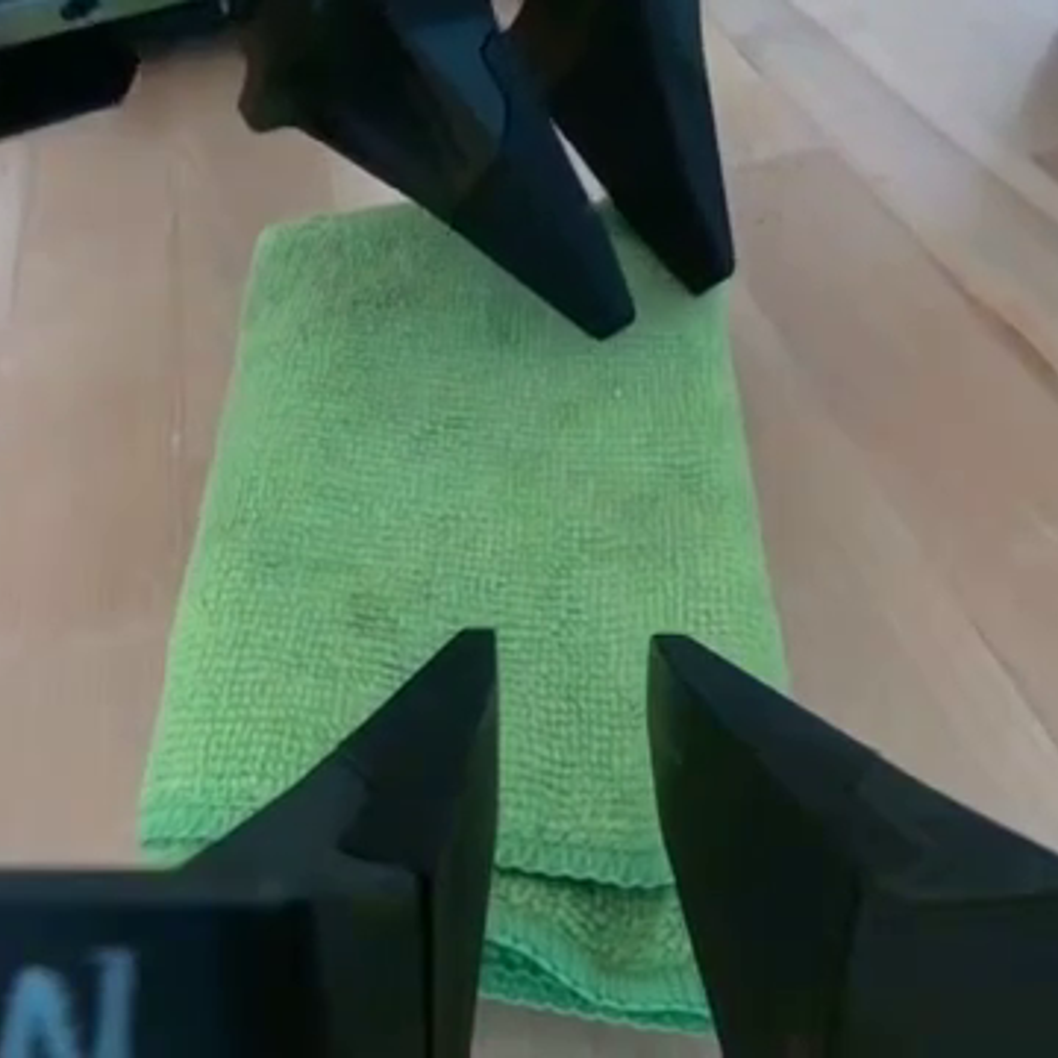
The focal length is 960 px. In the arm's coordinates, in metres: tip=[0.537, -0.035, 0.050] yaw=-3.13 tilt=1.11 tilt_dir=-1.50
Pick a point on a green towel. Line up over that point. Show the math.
Green towel: pixel (483, 468)
Spot straight below the gripper: (598, 815)
Gap right in the image ≈ -0.016 m
Gap up in the image ≈ 0.063 m
Image right, in the arm's axes = (cos(yaw), sin(yaw)) = (cos(-3.13), sin(-3.13)) = (-1.000, -0.012)
Image up, in the arm's axes = (-sin(yaw), cos(yaw)) = (0.012, -1.000)
Move = gap right × image right + gap up × image up = -0.016 × (-1.000, -0.012) + 0.063 × (0.012, -1.000) = (0.017, -0.063) m
Goal = tip + move = (0.537, -0.035) + (0.017, -0.063) = (0.554, -0.098) m
Distance to move = √(0.017² + (-0.063)²) = 0.065 m
Lined up before moving (within 0.02 m)? 0.065 ≥ 0.02, so no
